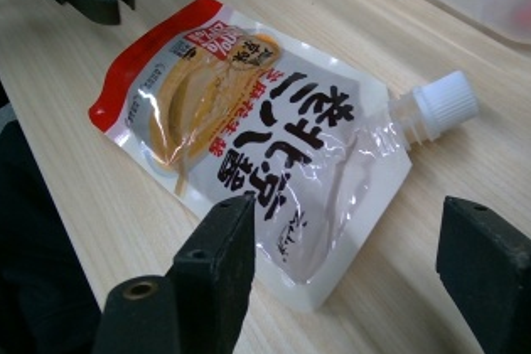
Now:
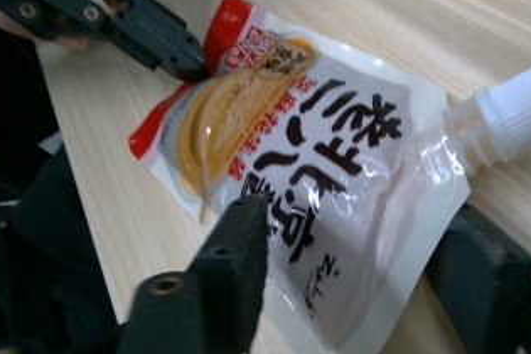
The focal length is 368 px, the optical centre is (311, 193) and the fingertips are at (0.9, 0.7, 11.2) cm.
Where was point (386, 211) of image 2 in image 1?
[343, 176]
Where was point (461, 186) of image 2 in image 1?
[403, 158]
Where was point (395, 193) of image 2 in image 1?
[350, 162]
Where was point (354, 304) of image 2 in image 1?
[319, 247]
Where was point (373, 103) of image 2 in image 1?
[331, 93]
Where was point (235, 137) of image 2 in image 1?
[218, 122]
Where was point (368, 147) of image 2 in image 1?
[328, 127]
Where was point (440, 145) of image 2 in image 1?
[388, 128]
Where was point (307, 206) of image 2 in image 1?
[279, 174]
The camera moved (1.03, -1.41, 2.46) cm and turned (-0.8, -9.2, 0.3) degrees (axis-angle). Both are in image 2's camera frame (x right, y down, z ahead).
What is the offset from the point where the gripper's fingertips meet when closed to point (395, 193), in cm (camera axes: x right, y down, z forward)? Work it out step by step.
In image 1: (350, 162)
Lens distortion: small
Without the rotation = (350, 162) rotated by (0.8, 9.2, -0.3) degrees = (411, 155)
Parallax in y = 155 - 193 = -38 px
Pixels from centre = 155 - 193 = -38 px
Depth = (focal length * move down - pixels from centre * move ahead) / parallax = (368 * (-1.41) - (-38) * 2.46) / (-38) = (-518.88 - (-93.48)) / (-38) = -425.4 / (-38) = 11.2 cm
Right of the camera = (x - centre x) * depth / focal length = (395 - 311) * 11.2 / 368 = 2.6 cm
Down from the camera = (y - centre y) * depth / focal length = (193 - 193) * 11.2 / 368 = 0.0 cm
Offset = (right, down, depth) - fingertips = (2.6, 0.0, 11.2) - (0.9, 0.7, 11.2) = (1.7, -0.7, 0.0) cm
Between the fingers? yes
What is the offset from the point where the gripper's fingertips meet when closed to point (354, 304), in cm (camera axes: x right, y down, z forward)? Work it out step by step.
In image 1: (319, 247)
Lens distortion: small
Without the rotation = (319, 247) rotated by (0.8, 9.2, -0.3) degrees = (379, 242)
Parallax in y = 242 - 304 = -62 px
Pixels from centre = 242 - 193 = 49 px
Depth = (focal length * move down - pixels from centre * move ahead) / parallax = (368 * (-1.41) - 49 * 2.46) / (-62) = (-518.88 - 120.54) / (-62) = -639.42 / (-62) = 10.3 cm
Right of the camera = (x - centre x) * depth / focal length = (354 - 311) * 10.3 / 368 = 1.2 cm
Down from the camera = (y - centre y) * depth / focal length = (304 - 193) * 10.3 / 368 = 3.1 cm
Offset = (right, down, depth) - fingertips = (1.2, 3.1, 10.3) - (0.9, 0.7, 11.2) = (0.3, 2.4, -0.9) cm
Between the fingers? no
